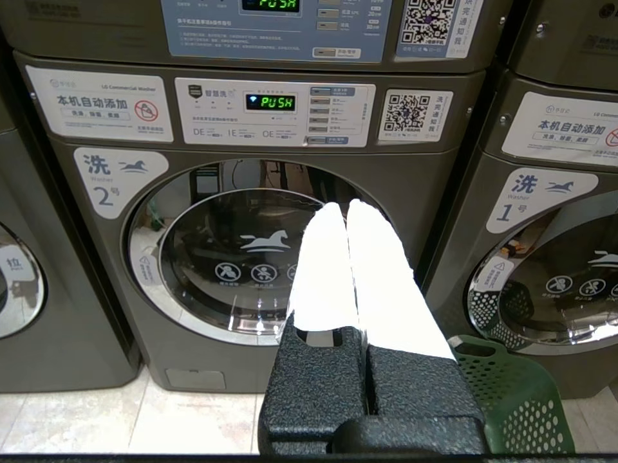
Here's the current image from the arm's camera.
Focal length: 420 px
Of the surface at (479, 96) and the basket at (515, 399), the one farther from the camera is the basket at (515, 399).
